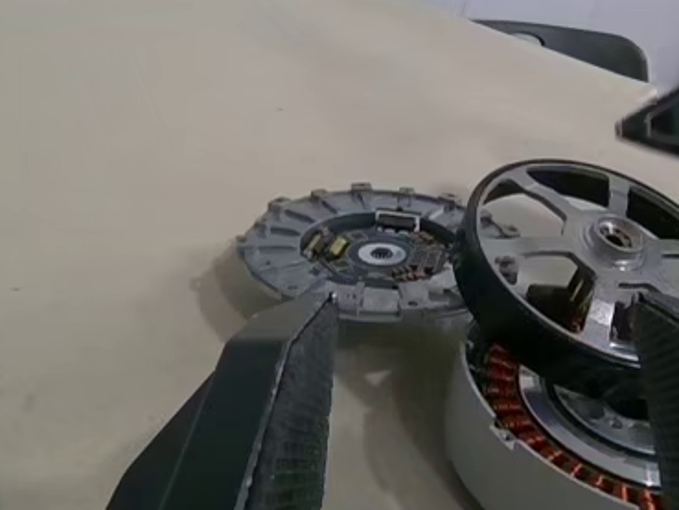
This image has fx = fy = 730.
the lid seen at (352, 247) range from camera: 24.5 cm
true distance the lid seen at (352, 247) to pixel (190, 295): 5.5 cm
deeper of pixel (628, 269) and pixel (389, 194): pixel (389, 194)
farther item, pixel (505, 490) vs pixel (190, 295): pixel (190, 295)
